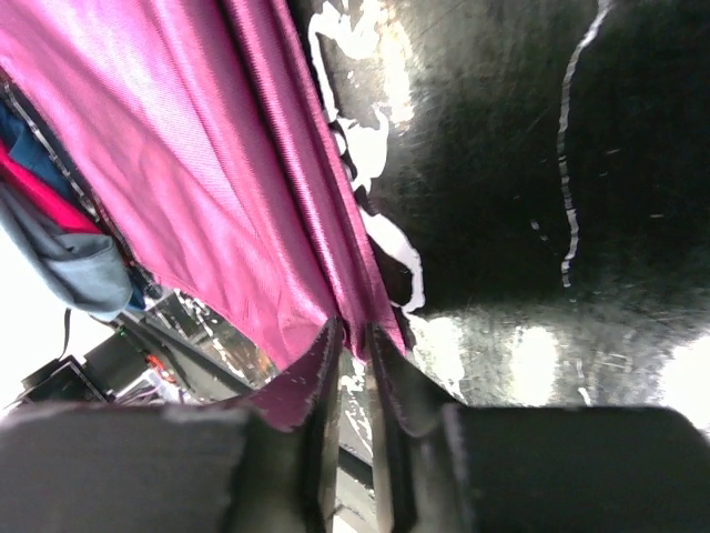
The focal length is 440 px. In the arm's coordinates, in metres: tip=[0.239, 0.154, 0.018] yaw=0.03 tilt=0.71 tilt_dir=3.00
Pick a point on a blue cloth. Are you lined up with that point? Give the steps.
Blue cloth: pixel (28, 152)
Spot straight below the gripper: (357, 324)
Gap right in the picture ≈ -0.328 m
Gap up in the picture ≈ -0.042 m (measured parallel to the ground, though from here the point appears above the landing spot)
Picture right, in the arm's axes = (cos(yaw), sin(yaw)) = (cos(0.03), sin(0.03)) = (1.000, 0.030)
Picture up, in the arm's axes = (-sin(yaw), cos(yaw)) = (-0.030, 1.000)
Move = gap right × picture right + gap up × picture up = -0.328 × (1.000, 0.030) + (-0.042) × (-0.030, 1.000) = (-0.327, -0.052) m
Target = tip + move = (0.239, 0.154) + (-0.327, -0.052) = (-0.088, 0.102) m
Length of the move = √((-0.327)² + (-0.052)²) = 0.331 m
Lined up (within 0.02 m)? 0.331 ≥ 0.02, so no
